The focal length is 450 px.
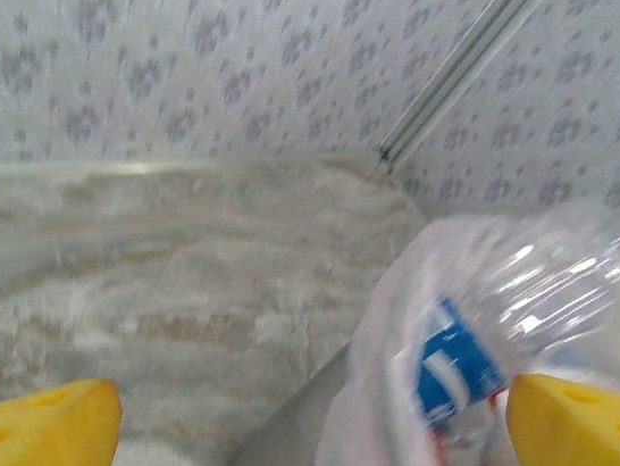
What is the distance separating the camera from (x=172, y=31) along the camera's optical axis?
1.477 feet

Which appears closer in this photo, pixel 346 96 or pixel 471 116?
pixel 346 96

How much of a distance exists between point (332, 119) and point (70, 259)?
1.434 feet

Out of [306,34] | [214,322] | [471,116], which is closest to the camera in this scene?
[214,322]

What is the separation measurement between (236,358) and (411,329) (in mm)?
305

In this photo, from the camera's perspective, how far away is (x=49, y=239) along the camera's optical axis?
0.428m

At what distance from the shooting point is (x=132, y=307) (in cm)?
42.6

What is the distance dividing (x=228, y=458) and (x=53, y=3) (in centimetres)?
42.0

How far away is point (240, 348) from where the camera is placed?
1.486 ft

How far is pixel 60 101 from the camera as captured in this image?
17.89 inches

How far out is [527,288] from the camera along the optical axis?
247 mm

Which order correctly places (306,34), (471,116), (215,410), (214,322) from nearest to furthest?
(215,410), (214,322), (306,34), (471,116)

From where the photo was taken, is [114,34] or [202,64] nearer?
[114,34]

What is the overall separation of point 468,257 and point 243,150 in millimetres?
475

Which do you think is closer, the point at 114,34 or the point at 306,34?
the point at 114,34

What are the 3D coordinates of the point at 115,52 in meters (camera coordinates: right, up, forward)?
(-0.194, 0.180, 0.440)

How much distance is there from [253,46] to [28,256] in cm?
32.6

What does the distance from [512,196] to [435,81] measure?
0.227 metres

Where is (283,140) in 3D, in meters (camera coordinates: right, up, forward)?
(-0.041, 0.143, 0.690)

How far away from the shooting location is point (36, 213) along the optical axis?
0.438 m

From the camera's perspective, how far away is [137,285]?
1.450 feet

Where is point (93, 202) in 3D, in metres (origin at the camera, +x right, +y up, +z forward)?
(-0.233, 0.032, 0.475)

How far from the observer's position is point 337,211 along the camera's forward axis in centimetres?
65.5
